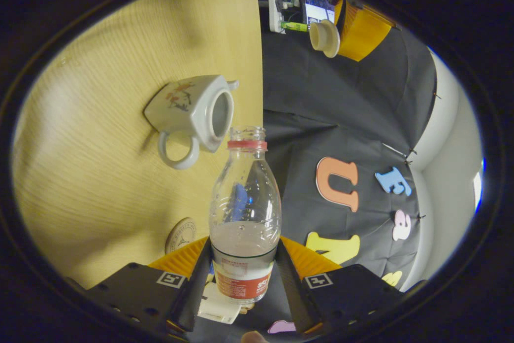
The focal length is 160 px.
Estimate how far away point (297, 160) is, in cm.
73.3
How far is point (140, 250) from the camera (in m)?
0.173
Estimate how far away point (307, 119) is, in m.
0.761
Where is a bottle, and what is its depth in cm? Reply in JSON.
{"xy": [245, 210], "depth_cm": 9.8}
